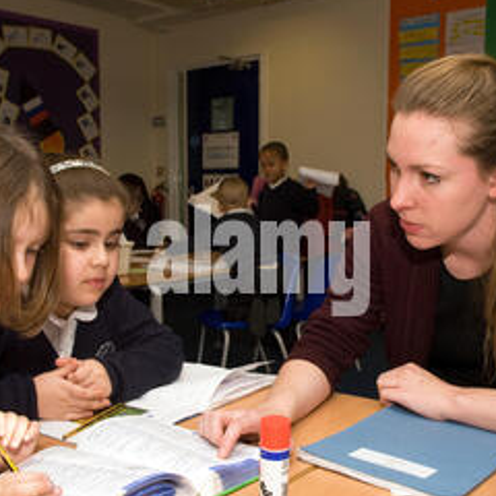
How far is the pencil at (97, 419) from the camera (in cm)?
113.2
